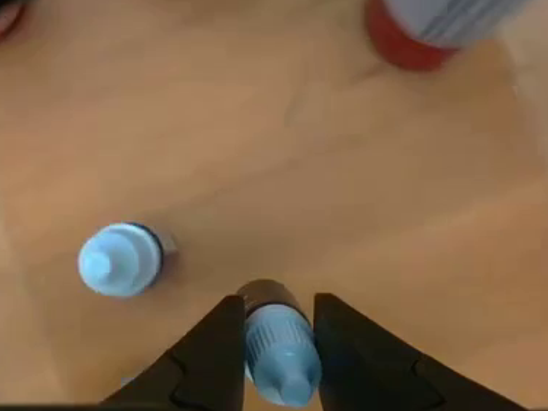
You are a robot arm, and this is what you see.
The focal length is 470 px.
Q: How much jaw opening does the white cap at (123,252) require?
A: around 1.7 centimetres
